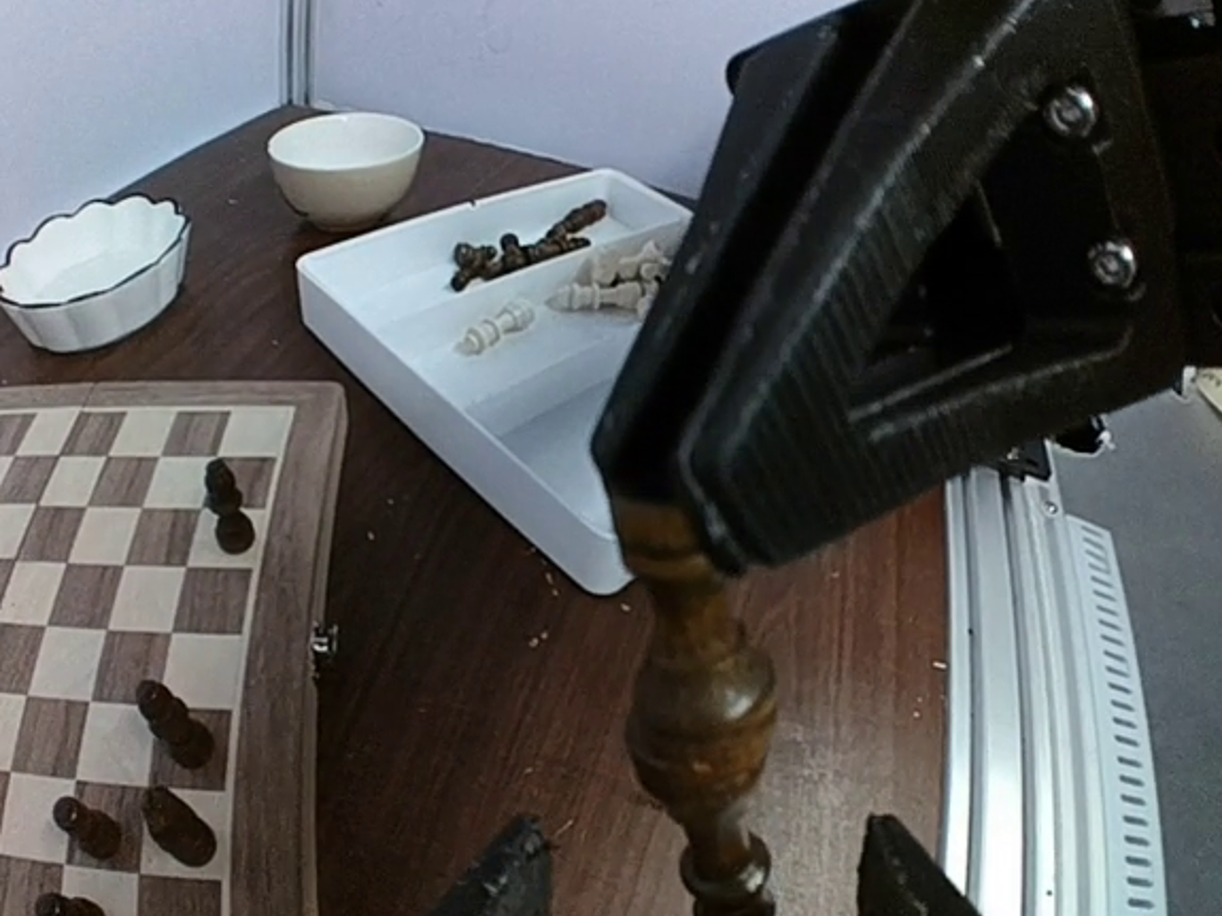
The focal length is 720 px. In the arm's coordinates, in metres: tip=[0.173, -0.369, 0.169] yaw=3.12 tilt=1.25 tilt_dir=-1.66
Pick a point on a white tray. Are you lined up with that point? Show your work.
White tray: pixel (385, 290)
Where the gripper would land, going straight down: (707, 851)
Gap right in the picture ≈ -0.181 m
Gap up in the picture ≈ 0.350 m
Picture right, in the arm's axes = (cos(yaw), sin(yaw)) = (cos(3.12), sin(3.12)) = (-1.000, 0.022)
Picture up, in the arm's axes = (-sin(yaw), cos(yaw)) = (-0.022, -1.000)
Move = gap right × picture right + gap up × picture up = -0.181 × (-1.000, 0.022) + 0.350 × (-0.022, -1.000) = (0.173, -0.354) m
New position = tip + move = (0.173, -0.369) + (0.173, -0.354) = (0.346, -0.723) m
Distance to move = √(0.173² + (-0.354)²) = 0.394 m
Lined up (within 0.02 m)? 0.394 ≥ 0.02, so no
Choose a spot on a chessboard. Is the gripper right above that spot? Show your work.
Chessboard: pixel (124, 596)
Where the gripper would land, going straight down: (707, 851)
Gap right in the picture ≈ -0.205 m
Gap up in the picture ≈ 0.091 m
Picture right, in the arm's axes = (cos(yaw), sin(yaw)) = (cos(3.12), sin(3.12)) = (-1.000, 0.022)
Picture up, in the arm's axes = (-sin(yaw), cos(yaw)) = (-0.022, -1.000)
Move = gap right × picture right + gap up × picture up = -0.205 × (-1.000, 0.022) + 0.091 × (-0.022, -1.000) = (0.203, -0.096) m
New position = tip + move = (0.173, -0.369) + (0.203, -0.096) = (0.376, -0.465) m
Distance to move = √(0.203² + (-0.096)²) = 0.225 m
Lined up (within 0.02 m)? 0.225 ≥ 0.02, so no
